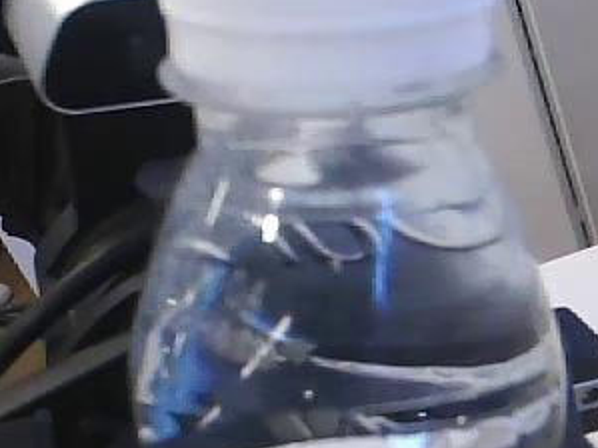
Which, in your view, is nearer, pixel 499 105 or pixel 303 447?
pixel 303 447

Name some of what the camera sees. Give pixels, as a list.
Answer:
- silver-grey housing (81, 21)

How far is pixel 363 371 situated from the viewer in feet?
0.274

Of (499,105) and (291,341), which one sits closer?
(291,341)

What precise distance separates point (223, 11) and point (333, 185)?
0.017 metres

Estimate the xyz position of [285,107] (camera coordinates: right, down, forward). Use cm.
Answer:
(-0.1, -1.0, 8.4)

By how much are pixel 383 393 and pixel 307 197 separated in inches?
0.71

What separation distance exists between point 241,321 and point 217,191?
12 mm

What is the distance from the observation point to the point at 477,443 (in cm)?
8.3

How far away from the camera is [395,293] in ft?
0.276

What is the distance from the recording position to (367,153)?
0.279 ft

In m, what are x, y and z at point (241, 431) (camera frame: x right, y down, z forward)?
(-0.005, 0.018, 0.085)

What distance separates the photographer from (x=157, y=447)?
0.289 feet

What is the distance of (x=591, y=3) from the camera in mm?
1214

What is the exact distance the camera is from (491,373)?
85 mm

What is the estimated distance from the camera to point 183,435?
87mm
